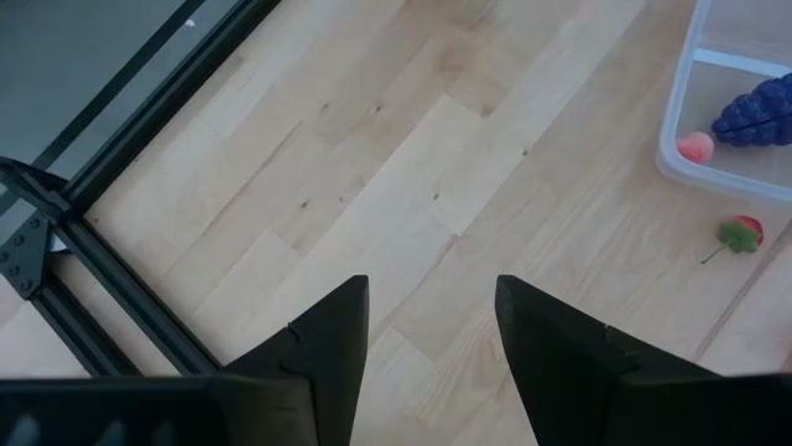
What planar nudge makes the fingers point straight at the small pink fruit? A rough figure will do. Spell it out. twenty-one centimetres to the right, then one centimetre up
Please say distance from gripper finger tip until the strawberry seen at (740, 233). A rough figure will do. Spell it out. thirty centimetres
